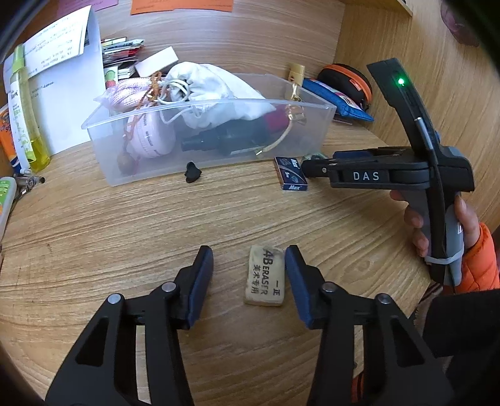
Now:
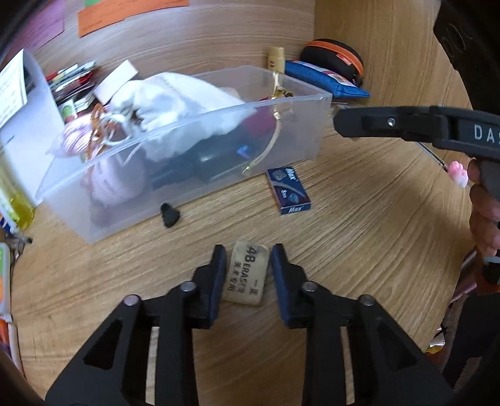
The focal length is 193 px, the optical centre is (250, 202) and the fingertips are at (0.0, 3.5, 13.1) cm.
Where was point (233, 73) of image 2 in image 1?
[258, 78]
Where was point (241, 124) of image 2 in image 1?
[262, 116]
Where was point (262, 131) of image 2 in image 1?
[277, 127]
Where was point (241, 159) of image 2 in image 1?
[257, 144]
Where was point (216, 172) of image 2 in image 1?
[236, 148]
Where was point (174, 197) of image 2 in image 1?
[197, 161]
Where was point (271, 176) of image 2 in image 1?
[278, 161]
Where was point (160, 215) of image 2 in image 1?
[183, 173]
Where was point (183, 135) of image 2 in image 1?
[220, 111]
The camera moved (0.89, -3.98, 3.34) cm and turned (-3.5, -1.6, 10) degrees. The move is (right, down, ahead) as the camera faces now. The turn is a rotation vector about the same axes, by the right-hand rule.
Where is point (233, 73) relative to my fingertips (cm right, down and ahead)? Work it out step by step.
Same point in image 1: (258, 78)
Lens distortion: too large to triangulate
Depth ≈ 23.0 cm
Right of the camera ≈ -2.4 cm
Down from the camera ≈ -18.3 cm
Offset = (right, down, depth) - fingertips = (-2.4, -18.3, 23.0) - (0.0, 3.5, 13.1) = (-2.4, -21.8, 9.9) cm
Is that point where the fingertips would close? no
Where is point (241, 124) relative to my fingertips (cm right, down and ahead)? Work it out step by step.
Same point in image 1: (262, 116)
Lens distortion: too large to triangulate
Depth ≈ 12.8 cm
Right of the camera ≈ -0.6 cm
Down from the camera ≈ -5.4 cm
Offset = (right, down, depth) - fingertips = (-0.6, -5.4, 12.8) - (0.0, 3.5, 13.1) = (-0.6, -8.9, -0.3) cm
Is that point where the fingertips would close? no
